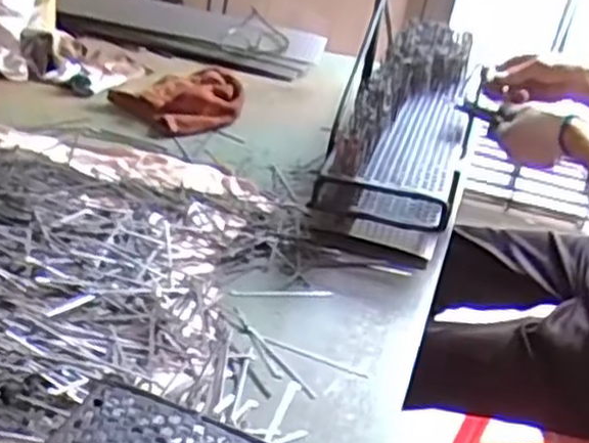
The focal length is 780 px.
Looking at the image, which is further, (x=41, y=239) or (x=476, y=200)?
(x=476, y=200)

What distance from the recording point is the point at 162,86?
121.0cm

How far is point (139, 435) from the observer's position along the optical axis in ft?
1.578

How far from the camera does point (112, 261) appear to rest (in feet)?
2.600

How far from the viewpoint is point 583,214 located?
2.569 meters

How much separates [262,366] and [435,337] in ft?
1.068

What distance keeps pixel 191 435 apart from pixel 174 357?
209 millimetres

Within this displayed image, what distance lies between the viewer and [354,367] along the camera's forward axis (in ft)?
2.390

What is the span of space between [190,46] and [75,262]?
2.680 ft

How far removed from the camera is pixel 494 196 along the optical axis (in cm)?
262.1

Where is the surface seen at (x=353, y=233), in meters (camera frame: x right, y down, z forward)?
(0.070, 0.015, 0.945)

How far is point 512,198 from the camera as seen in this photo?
264.3 centimetres

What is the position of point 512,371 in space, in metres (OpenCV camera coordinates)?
(0.249, 0.173, 0.909)

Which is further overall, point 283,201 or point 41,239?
point 283,201

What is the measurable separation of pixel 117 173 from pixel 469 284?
1.931ft

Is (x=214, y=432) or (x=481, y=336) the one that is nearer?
(x=214, y=432)

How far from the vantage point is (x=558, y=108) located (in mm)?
1039

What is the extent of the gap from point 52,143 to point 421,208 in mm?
508

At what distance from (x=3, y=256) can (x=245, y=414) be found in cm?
28.5

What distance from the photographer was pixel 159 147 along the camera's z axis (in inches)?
43.61

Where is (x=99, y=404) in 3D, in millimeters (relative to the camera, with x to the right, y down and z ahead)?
(-130, 122, 503)

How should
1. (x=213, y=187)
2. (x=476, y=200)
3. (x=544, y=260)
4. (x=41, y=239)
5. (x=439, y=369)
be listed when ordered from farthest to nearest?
(x=476, y=200) → (x=544, y=260) → (x=213, y=187) → (x=439, y=369) → (x=41, y=239)

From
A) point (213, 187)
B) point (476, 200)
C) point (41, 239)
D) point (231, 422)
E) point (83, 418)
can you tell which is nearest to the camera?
point (83, 418)
